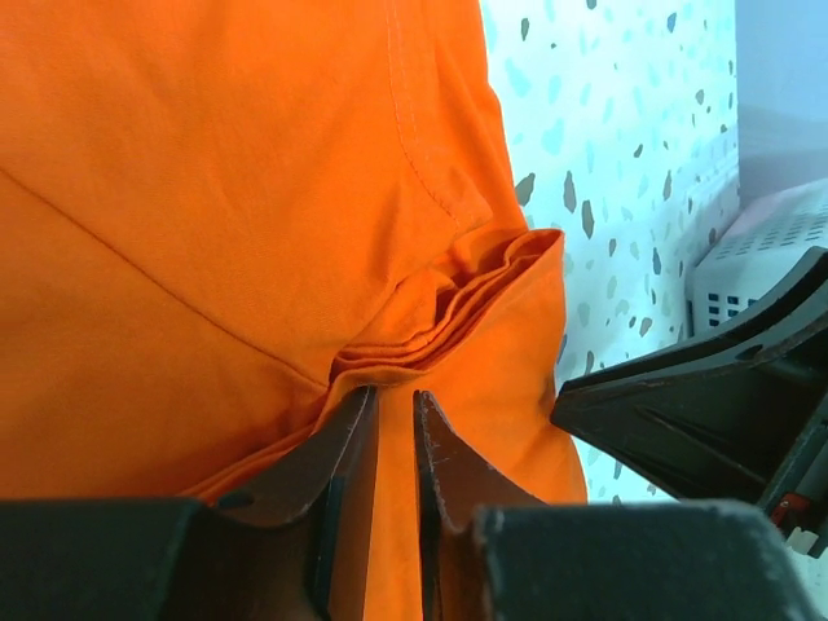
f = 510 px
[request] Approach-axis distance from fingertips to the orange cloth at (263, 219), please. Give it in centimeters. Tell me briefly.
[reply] About 1.6 centimetres along the axis.
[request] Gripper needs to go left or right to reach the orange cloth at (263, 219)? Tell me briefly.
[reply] I'd say left.
